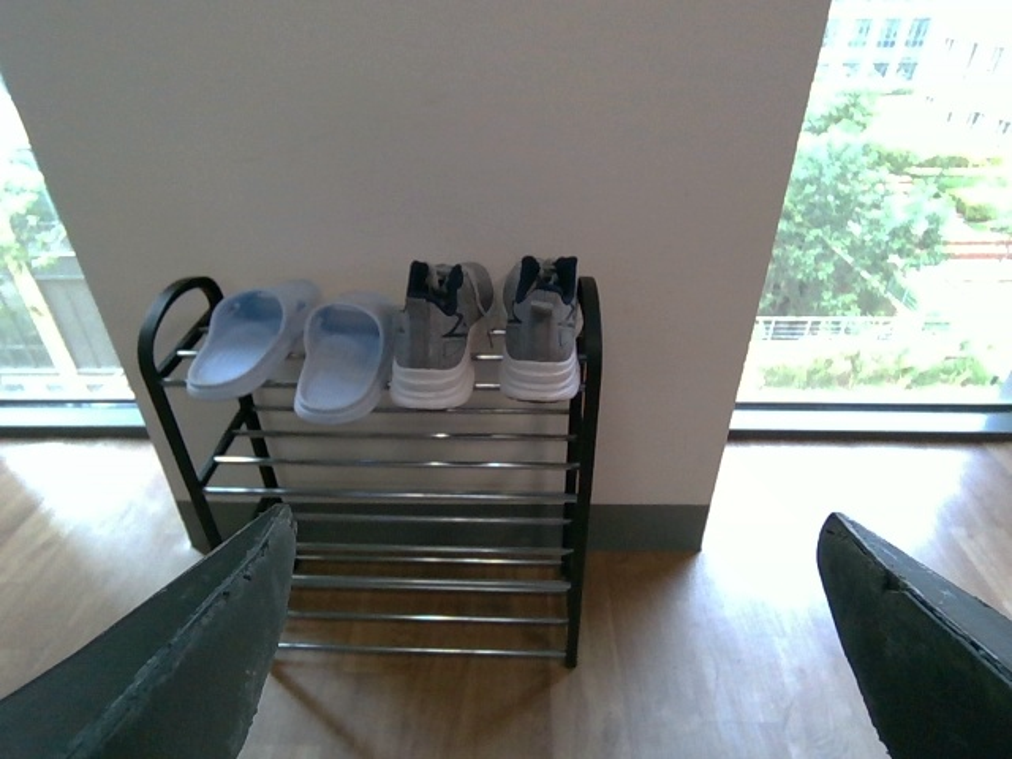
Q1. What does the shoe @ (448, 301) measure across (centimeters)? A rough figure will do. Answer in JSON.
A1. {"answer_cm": 7}

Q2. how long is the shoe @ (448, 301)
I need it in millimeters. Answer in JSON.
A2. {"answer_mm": 147}

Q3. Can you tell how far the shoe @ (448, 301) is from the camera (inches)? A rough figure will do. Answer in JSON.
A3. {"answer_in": 24}

